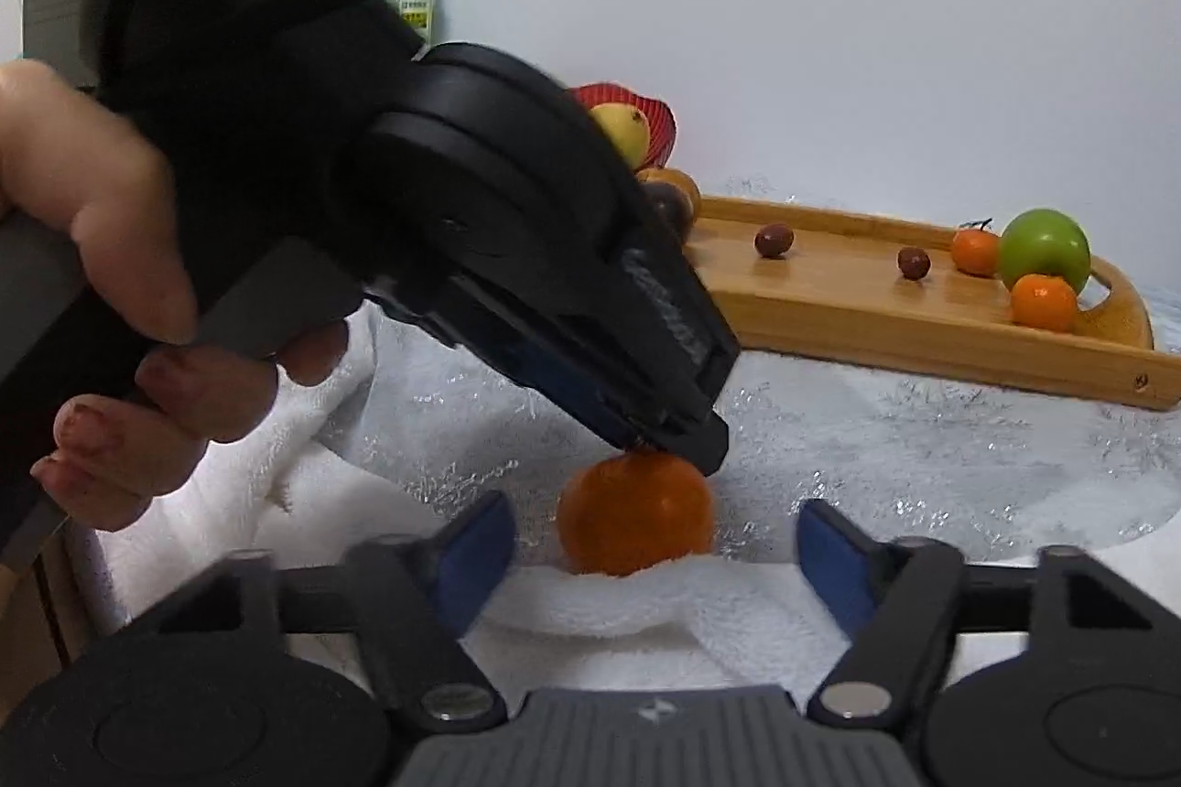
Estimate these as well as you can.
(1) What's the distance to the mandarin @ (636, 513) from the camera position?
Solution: Close to 15.7 cm.
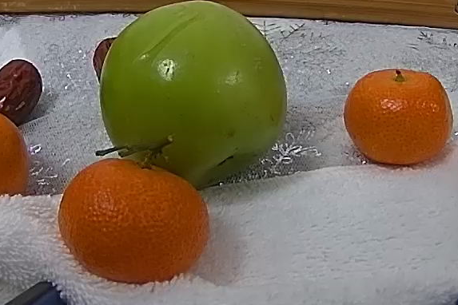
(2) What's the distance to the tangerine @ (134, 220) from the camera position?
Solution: Close to 13.9 cm.
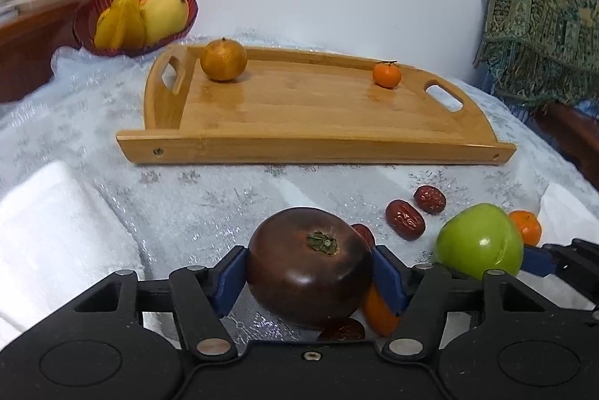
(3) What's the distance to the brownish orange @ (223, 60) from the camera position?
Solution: Close to 32.4 cm.
